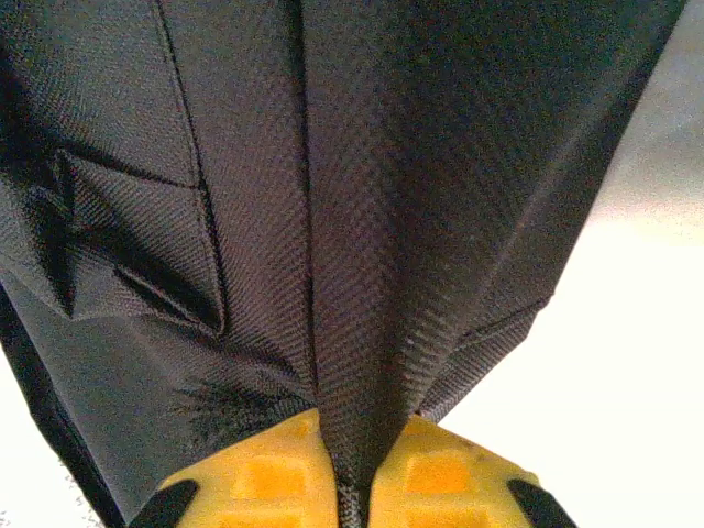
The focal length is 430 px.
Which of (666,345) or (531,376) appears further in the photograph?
(531,376)

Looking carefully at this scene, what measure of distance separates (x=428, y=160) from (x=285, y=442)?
2.07 inches

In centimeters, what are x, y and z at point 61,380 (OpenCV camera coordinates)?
(-11.8, 4.5, 17.4)

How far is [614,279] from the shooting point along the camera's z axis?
4.26 inches

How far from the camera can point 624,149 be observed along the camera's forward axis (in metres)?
0.097

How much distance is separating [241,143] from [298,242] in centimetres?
2.4

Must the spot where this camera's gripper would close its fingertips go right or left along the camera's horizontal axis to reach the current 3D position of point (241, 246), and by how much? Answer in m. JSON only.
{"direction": "left", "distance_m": 0.027}

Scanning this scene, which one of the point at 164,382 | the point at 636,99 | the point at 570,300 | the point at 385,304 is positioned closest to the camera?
the point at 385,304

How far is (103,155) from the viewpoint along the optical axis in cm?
11.7

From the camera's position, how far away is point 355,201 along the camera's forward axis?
0.210ft

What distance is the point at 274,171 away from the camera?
88mm

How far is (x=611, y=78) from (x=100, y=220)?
12.9 centimetres

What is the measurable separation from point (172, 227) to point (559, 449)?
0.135m

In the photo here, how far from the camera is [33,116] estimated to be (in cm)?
12.0

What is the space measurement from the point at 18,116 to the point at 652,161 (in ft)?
0.535

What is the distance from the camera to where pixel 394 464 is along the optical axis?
0.069 meters

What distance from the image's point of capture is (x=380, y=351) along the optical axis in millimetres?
69

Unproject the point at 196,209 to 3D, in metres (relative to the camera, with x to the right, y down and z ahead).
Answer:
(-0.038, -0.015, 0.106)

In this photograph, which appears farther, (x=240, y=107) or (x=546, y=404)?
(x=546, y=404)

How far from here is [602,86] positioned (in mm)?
76

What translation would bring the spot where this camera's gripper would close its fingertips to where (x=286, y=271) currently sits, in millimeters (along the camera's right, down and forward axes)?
(-15, -35, 1)

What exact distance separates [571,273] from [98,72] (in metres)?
0.132

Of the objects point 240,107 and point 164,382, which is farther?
point 164,382

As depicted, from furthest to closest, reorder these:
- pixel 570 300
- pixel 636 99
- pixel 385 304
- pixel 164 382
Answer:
pixel 164 382, pixel 570 300, pixel 636 99, pixel 385 304

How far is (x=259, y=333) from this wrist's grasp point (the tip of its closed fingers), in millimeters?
35

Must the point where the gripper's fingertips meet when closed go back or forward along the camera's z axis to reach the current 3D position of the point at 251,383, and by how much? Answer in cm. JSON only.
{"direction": "forward", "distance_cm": 2.5}

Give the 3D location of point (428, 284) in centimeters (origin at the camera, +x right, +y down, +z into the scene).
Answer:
(1.2, 0.2, 6.8)
